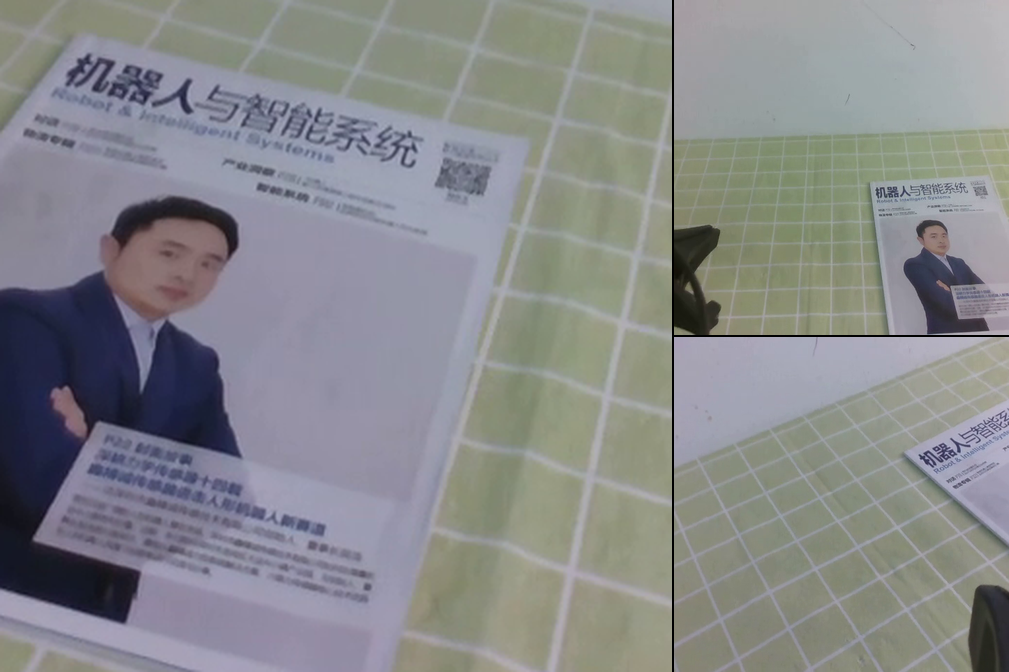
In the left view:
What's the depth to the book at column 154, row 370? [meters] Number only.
0.420

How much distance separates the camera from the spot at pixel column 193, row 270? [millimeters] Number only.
457

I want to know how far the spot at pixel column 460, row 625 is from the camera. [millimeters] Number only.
364

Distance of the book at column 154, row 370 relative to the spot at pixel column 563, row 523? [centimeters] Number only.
15.3

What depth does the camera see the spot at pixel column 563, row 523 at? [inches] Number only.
15.5

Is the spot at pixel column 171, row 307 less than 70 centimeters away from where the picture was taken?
Yes.

